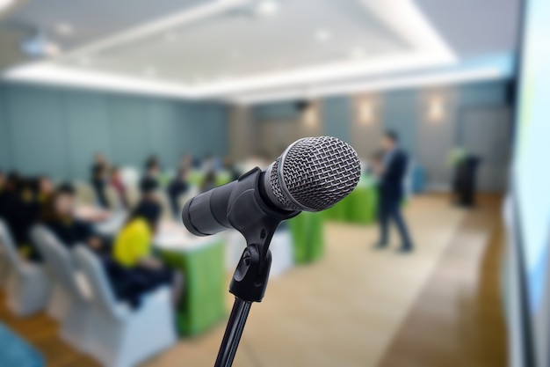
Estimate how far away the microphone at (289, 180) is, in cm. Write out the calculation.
Edge pixels: (194, 234), (351, 146)
Physical span parallel to the image plane: about 24.1 cm
Apparent span = sqrt((351 - 194)^2 + (234 - 146)^2) = 180 px
Focal length: about 320 px
Depth = focal length * physical span / apparent span = 320 * 24.1 / 180 = 42.8 cm
